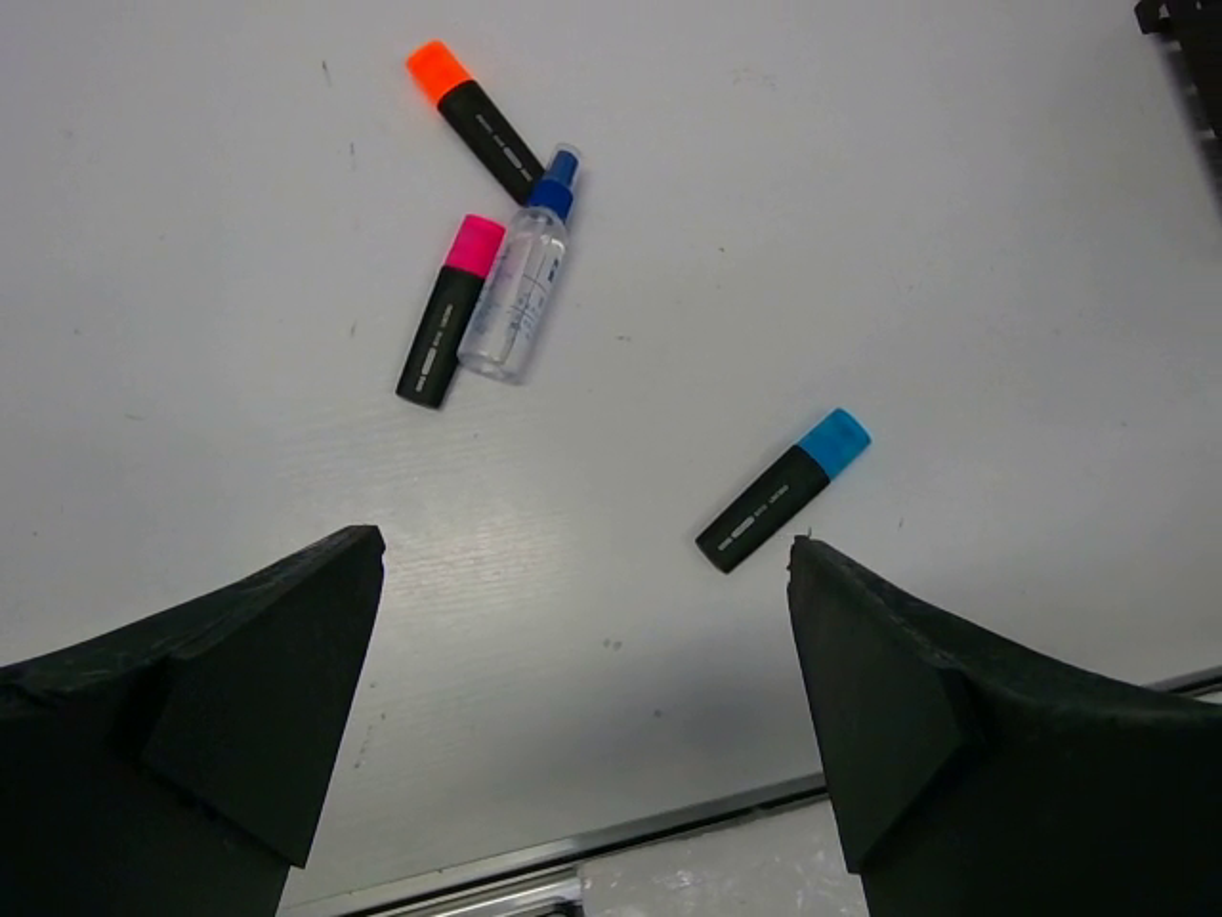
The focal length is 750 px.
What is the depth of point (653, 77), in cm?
43.5
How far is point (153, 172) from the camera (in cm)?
40.1
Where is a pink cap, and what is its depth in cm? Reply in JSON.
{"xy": [478, 243], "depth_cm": 38.8}
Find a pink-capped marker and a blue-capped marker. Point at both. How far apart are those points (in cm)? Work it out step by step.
Pink-capped marker: pixel (430, 367), depth ≈ 37.8 cm
Blue-capped marker: pixel (812, 463), depth ≈ 38.1 cm
Gap across the image ≈ 19.9 cm
Depth gap = 38.1 - 37.8 = 0.3 cm
Straight-line distance = sqrt(gap across the image^2 + depth gap^2) = sqrt(19.9^2 + 0.3^2) = 19.9 cm
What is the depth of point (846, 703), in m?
0.111
